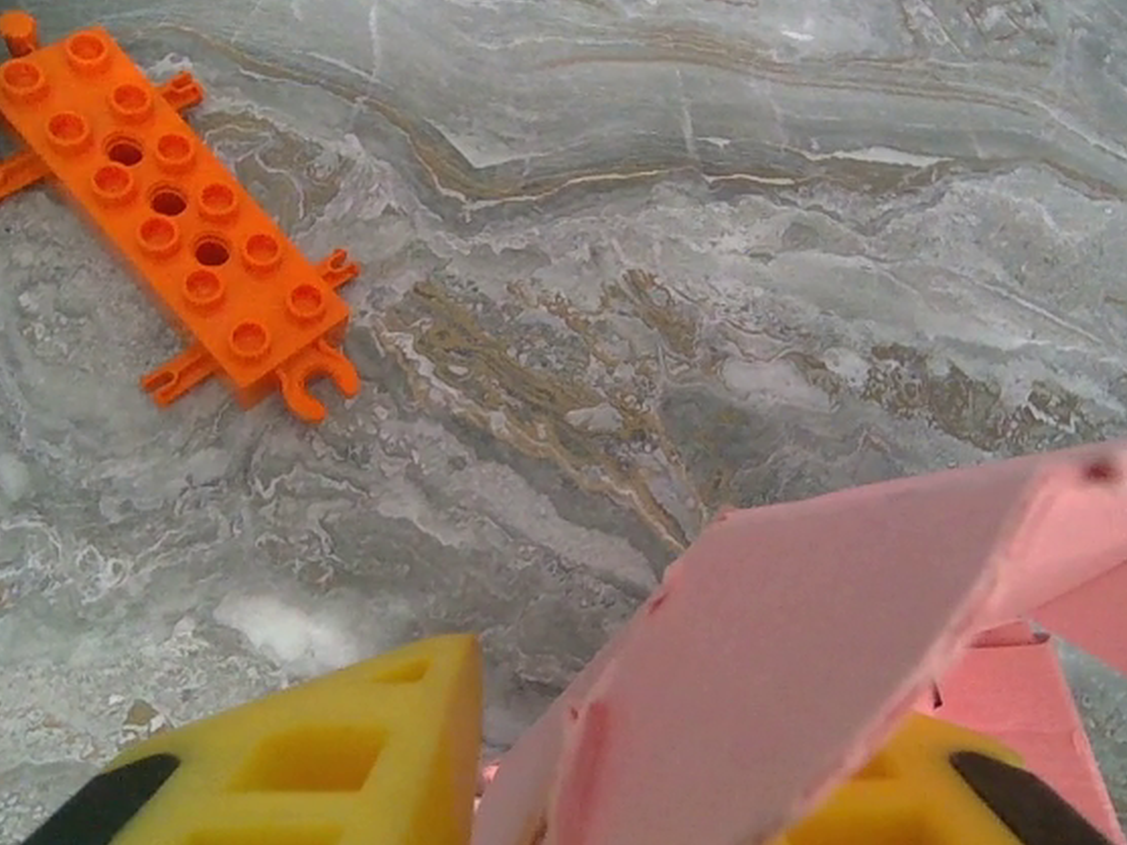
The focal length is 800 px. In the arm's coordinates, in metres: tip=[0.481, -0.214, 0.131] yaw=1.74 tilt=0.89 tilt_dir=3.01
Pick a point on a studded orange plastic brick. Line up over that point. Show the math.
Studded orange plastic brick: pixel (262, 313)
Going straight down, the gripper lands at: (560, 679)
Error right in the image ≈ -0.043 m
Error up in the image ≈ 0.082 m
Image right, in the arm's axes = (cos(yaw), sin(yaw)) = (cos(1.74), sin(1.74)) = (-0.168, 0.986)
Image up, in the arm's axes = (-sin(yaw), cos(yaw)) = (-0.986, -0.168)
Move = error right × image right + error up × image up = -0.043 × (-0.168, 0.986) + 0.082 × (-0.986, -0.168) = (-0.074, -0.056) m
New position = tip + move = (0.481, -0.214) + (-0.074, -0.056) = (0.407, -0.270) m
Length of the move = √((-0.074)² + (-0.056)²) = 0.093 m
Lined up already (within 0.02 m)? 0.093 ≥ 0.02, so no
